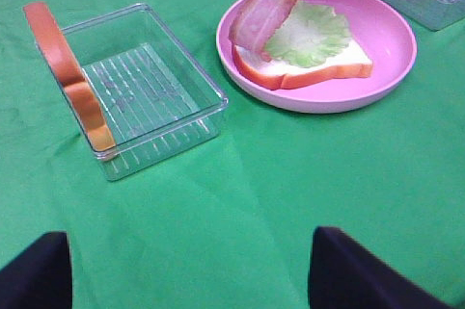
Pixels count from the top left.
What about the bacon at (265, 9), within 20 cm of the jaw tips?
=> Nope
